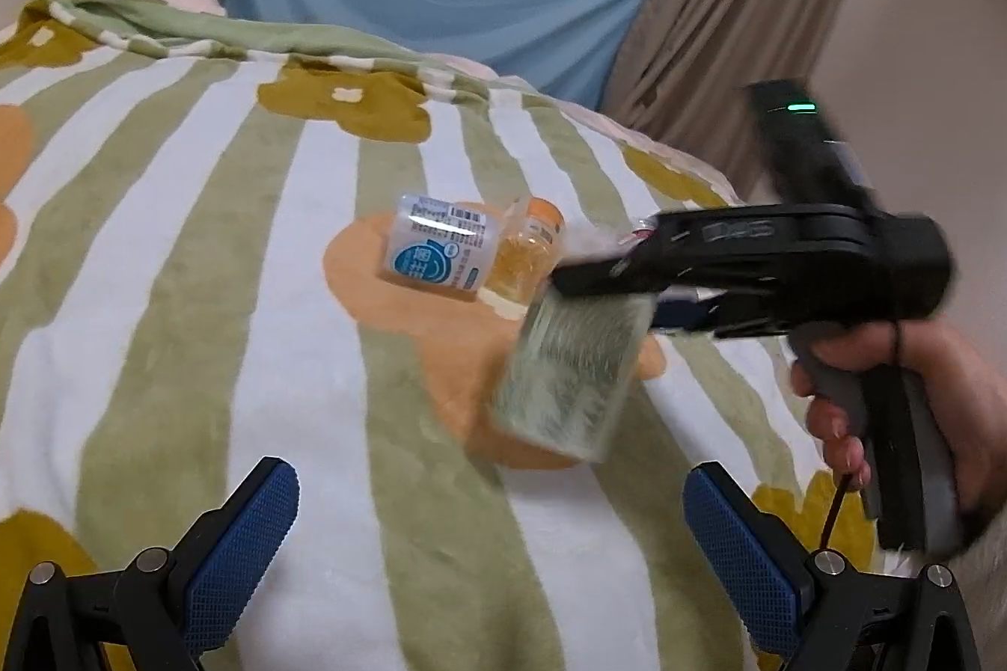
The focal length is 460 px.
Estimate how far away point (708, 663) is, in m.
0.188
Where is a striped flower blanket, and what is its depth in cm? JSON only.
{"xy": [194, 250], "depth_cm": 27.0}
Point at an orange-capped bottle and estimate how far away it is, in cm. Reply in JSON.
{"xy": [530, 250], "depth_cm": 34.7}
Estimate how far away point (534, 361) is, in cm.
21.3
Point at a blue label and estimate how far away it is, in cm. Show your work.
Pixel: (437, 246)
Opposite edges: (389, 233), (494, 259)
Size in pixels = √((494 - 389)² + (259 - 233)²) = 108 px
Actual size ≈ 7.6 cm
Depth = focal length × actual size / size in pixels = 460 × 7.6 / 108 = 32.4 cm
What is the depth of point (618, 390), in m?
0.201
